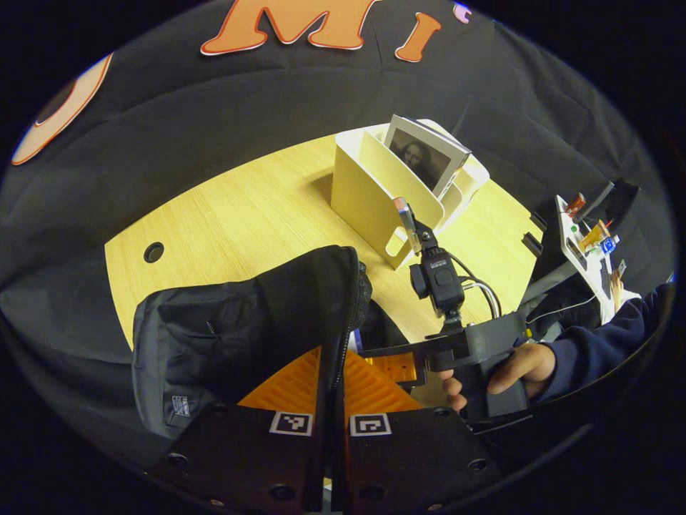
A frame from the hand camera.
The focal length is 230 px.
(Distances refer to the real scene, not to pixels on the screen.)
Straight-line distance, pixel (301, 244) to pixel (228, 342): 23.4 centimeters.
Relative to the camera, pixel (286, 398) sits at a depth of 7.8 centimeters.
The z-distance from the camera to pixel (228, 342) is 27.1 centimeters.
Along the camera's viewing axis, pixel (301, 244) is 41.7 centimeters out.
